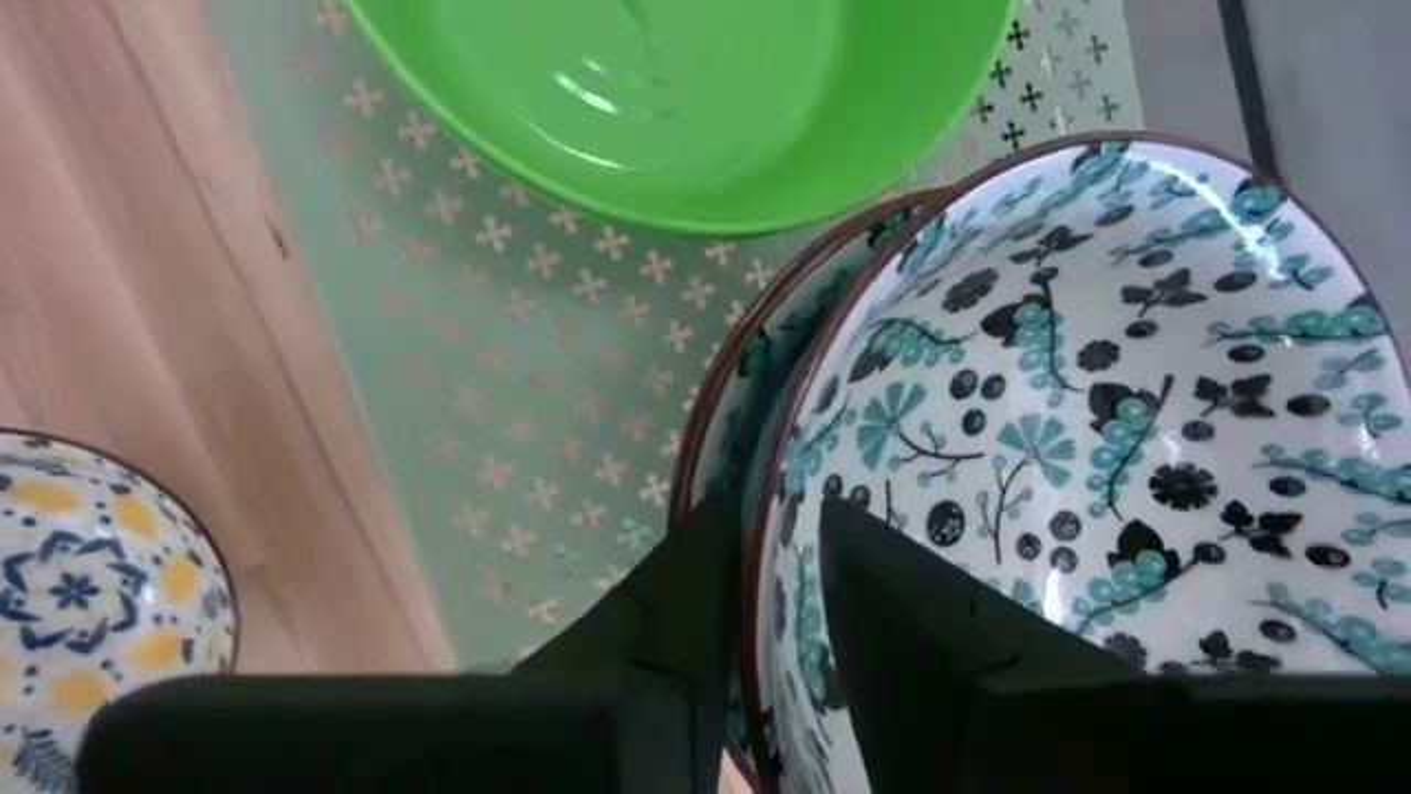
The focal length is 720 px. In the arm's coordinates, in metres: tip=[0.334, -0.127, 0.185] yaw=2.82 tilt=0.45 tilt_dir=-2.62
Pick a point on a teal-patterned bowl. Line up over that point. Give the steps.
Teal-patterned bowl: at (1103, 420)
Spot straight below the gripper: (674, 476)
Error right in the image ≈ 0.081 m
Error up in the image ≈ 0.014 m
Image right, in the arm's axes = (cos(yaw), sin(yaw)) = (cos(2.82), sin(2.82)) = (-0.949, 0.316)
Image up, in the arm's axes = (-sin(yaw), cos(yaw)) = (-0.316, -0.949)
Move = error right * image right + error up * image up = 0.081 * (-0.949, 0.316) + 0.014 * (-0.316, -0.949) = (-0.081, 0.012) m
New position = tip + move = (0.334, -0.127) + (-0.081, 0.012) = (0.253, -0.115) m
Length of the move = sqrt((-0.081)^2 + 0.012^2) = 0.082 m
Lined up already (within 0.02 m)? 0.082 >= 0.02, so no
